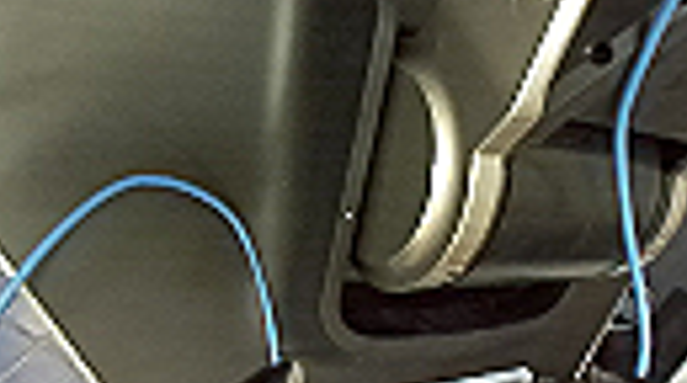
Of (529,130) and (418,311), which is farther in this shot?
(418,311)

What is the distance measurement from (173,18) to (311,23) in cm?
6.6

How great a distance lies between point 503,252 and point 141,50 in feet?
0.620

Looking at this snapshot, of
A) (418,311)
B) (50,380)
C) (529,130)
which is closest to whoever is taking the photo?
(529,130)

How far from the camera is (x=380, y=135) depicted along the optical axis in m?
0.238

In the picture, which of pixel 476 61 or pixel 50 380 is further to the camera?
pixel 50 380

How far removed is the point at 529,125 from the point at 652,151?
107 mm

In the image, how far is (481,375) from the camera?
14.61 inches

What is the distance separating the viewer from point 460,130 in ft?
0.660

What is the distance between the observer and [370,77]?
221mm

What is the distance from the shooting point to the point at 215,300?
0.255 meters

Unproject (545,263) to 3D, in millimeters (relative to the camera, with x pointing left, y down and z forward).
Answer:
(-103, 37, 240)

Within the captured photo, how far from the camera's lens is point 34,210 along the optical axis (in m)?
0.207

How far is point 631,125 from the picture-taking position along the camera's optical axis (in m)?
0.203

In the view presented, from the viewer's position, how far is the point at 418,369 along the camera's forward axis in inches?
13.17

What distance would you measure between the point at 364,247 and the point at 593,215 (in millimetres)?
115

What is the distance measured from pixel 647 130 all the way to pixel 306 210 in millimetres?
164

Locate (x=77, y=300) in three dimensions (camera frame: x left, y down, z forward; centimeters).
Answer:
(12.3, 5.1, 22.1)

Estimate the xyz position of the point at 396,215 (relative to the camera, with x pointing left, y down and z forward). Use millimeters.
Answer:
(-25, 11, 226)

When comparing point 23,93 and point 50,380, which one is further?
point 50,380

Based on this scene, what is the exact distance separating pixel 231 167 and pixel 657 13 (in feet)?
0.626

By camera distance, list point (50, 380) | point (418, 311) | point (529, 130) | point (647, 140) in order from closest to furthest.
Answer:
point (529, 130) → point (647, 140) → point (418, 311) → point (50, 380)

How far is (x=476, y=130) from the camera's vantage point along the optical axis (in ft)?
0.639
